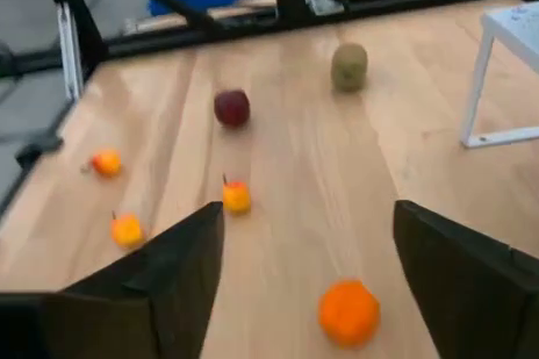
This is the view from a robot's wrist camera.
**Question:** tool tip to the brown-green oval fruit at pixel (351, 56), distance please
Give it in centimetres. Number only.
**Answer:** 39.1

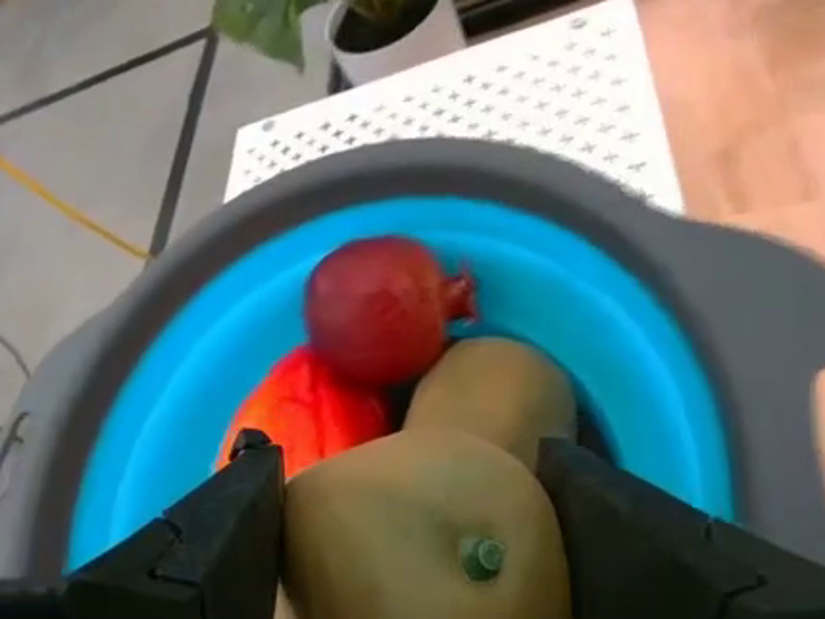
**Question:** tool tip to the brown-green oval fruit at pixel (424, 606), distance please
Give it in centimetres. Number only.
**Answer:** 2.9

